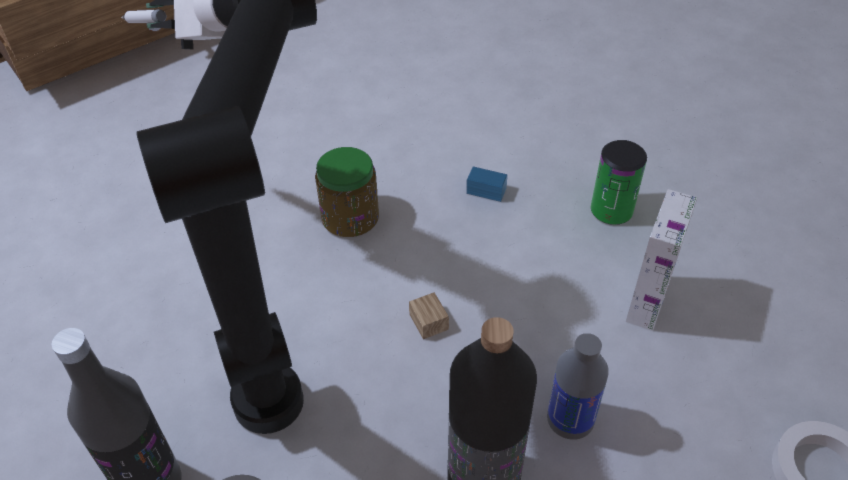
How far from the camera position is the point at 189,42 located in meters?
0.98

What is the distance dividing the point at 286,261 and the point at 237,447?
0.30 m

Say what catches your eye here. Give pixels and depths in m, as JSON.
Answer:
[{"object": "can", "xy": [618, 181], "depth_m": 1.216}, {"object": "block", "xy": [486, 184], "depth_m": 1.305}]

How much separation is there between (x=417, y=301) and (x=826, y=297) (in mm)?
583

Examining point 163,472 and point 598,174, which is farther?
point 598,174

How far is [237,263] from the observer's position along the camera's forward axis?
72.3 centimetres

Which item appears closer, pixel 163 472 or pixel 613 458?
pixel 163 472

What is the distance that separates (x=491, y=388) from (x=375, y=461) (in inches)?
11.52

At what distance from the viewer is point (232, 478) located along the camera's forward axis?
862 mm

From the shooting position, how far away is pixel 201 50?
1.60 metres

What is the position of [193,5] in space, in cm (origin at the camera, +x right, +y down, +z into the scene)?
(-25.0, -25.4, 90.9)

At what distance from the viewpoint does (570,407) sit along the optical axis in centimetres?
99.7

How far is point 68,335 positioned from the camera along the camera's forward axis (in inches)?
31.46

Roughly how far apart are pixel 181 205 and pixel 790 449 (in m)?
0.79

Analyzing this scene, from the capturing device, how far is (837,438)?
1.02 m

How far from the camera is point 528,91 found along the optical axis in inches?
59.24

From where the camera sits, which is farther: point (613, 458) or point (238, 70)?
point (613, 458)

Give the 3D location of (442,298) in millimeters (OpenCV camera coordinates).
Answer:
(26, 84, 1200)
